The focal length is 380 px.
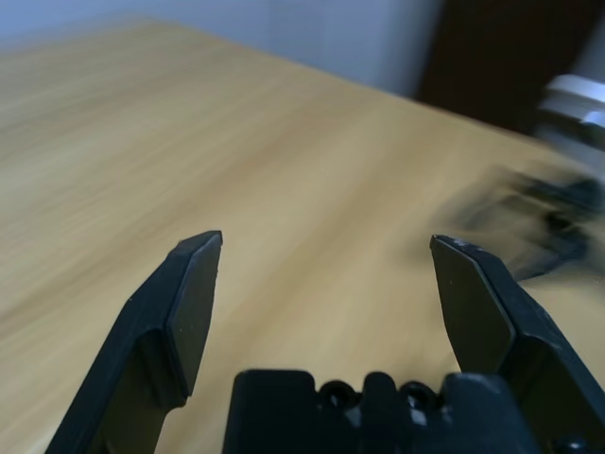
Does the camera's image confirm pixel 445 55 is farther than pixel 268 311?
Yes

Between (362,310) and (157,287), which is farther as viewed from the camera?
(362,310)

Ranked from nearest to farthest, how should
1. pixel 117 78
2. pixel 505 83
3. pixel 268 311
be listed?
pixel 268 311, pixel 117 78, pixel 505 83

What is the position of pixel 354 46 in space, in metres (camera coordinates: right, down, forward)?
(0.174, -0.615, 1.245)

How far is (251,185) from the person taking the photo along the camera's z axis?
50.8 cm

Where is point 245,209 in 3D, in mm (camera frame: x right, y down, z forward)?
(-73, -26, 473)

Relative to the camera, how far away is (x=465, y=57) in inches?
45.57

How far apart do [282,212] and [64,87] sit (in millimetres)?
511

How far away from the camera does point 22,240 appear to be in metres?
0.41

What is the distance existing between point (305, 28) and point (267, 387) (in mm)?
1376

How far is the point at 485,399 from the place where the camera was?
0.06m

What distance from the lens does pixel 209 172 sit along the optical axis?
52.1 cm

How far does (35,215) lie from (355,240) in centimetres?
38.3

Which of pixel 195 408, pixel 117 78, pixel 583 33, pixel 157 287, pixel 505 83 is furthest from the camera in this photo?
pixel 505 83

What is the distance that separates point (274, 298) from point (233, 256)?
72 millimetres

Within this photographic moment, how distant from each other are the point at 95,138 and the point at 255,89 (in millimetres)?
306

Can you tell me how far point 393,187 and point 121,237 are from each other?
35.9 cm

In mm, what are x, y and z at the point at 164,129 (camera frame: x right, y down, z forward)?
(-223, -162, 594)

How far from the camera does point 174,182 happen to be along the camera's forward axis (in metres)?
0.50

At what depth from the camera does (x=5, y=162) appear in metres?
0.50

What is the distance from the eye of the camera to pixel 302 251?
1.413 feet

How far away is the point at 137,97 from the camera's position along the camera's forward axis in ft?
2.17
